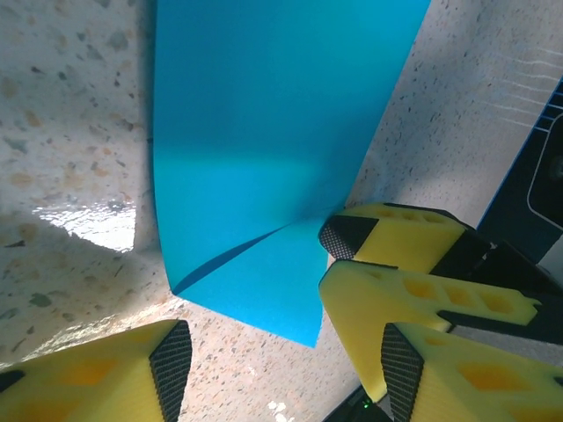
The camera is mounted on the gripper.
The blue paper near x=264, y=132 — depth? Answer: It's about 10.1 cm away.
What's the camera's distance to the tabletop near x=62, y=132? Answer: Roughly 6.4 cm from the viewpoint.
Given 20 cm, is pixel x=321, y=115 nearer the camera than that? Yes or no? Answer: yes
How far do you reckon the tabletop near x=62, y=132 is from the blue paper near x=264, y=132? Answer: Around 5.2 cm, point to point.
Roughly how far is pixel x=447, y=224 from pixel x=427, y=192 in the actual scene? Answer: 10.3 cm or so.
